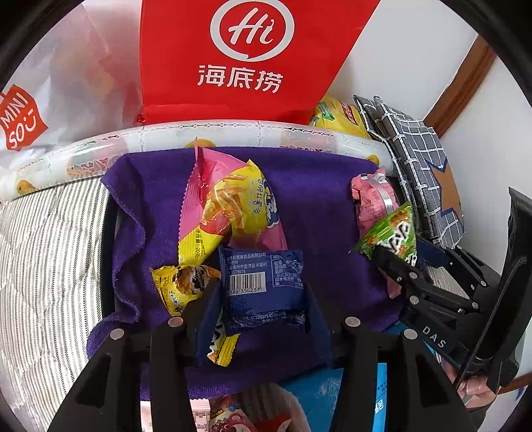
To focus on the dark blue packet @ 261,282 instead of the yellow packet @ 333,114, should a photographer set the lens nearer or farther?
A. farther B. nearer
B. nearer
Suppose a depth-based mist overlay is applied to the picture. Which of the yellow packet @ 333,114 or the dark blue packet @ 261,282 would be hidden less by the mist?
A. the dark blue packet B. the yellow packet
A. the dark blue packet
